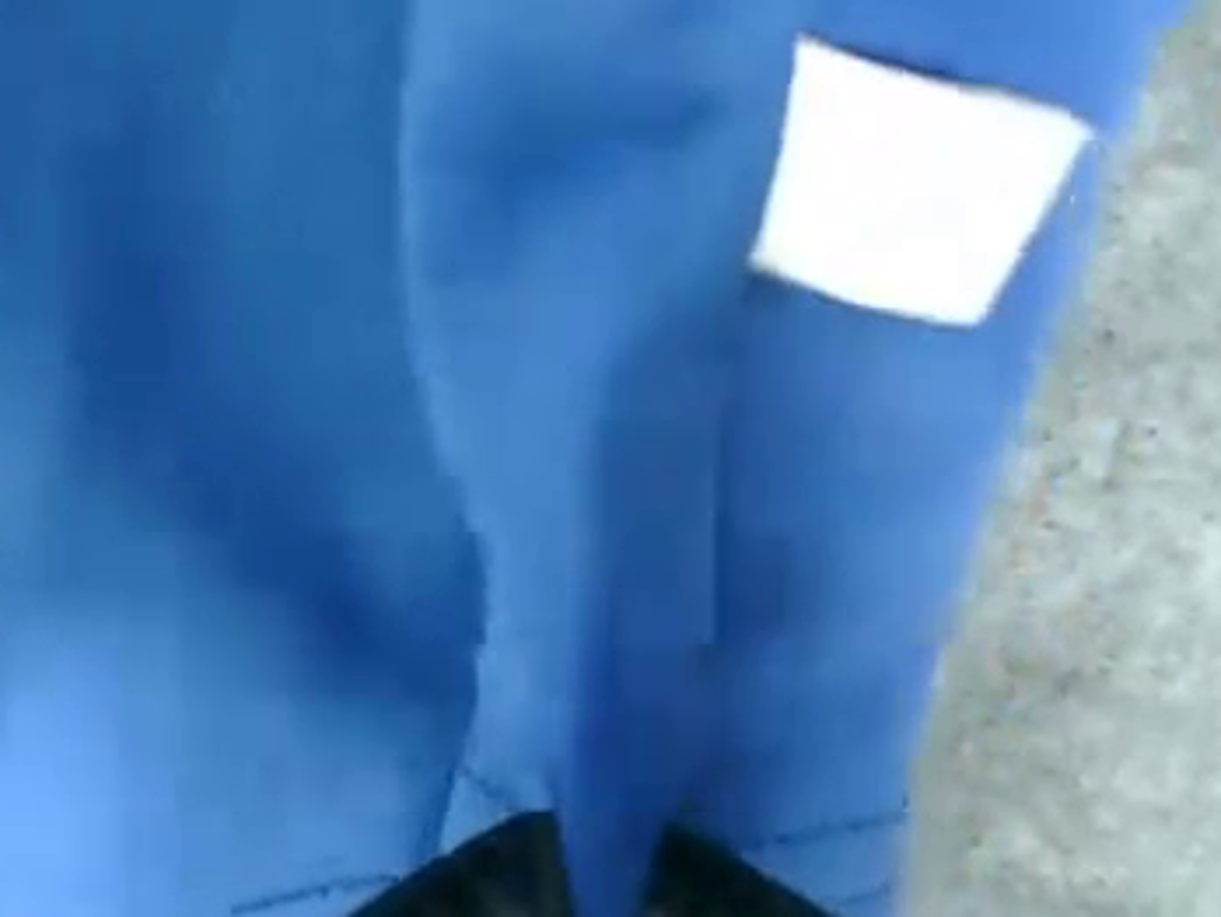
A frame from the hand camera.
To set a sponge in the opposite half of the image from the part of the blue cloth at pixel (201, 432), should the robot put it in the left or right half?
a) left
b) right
b
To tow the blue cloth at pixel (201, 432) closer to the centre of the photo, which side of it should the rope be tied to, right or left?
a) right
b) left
a
